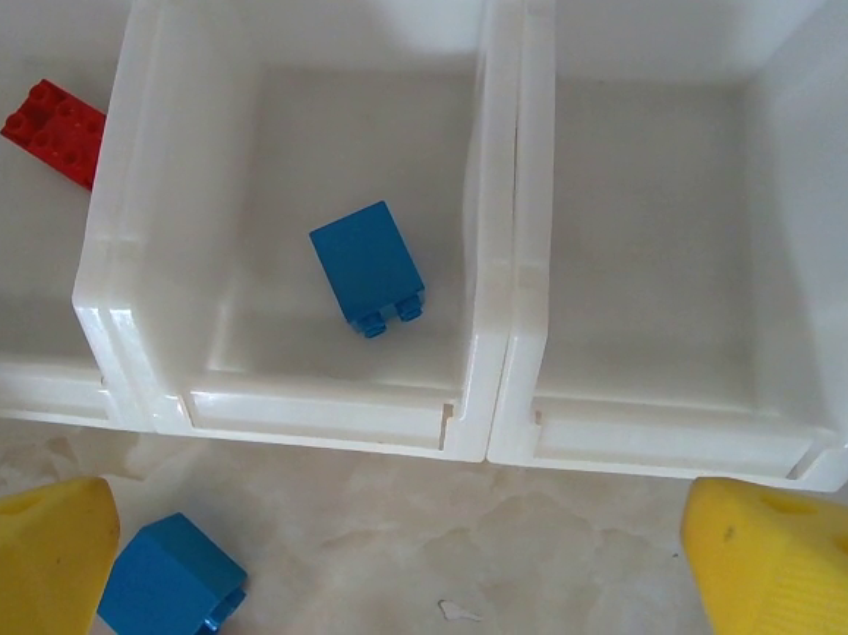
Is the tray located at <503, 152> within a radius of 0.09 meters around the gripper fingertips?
nope
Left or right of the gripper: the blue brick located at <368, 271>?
left
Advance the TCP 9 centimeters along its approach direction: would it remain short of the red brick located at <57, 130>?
yep
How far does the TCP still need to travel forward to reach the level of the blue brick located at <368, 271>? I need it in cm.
~13.0 centimeters
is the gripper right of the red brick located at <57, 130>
yep
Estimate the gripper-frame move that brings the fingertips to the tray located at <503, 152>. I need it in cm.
right by 3.2 centimeters, up by 3.4 centimeters, forward by 10.7 centimeters
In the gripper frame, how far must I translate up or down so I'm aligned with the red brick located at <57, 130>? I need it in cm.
up by 2.7 centimeters
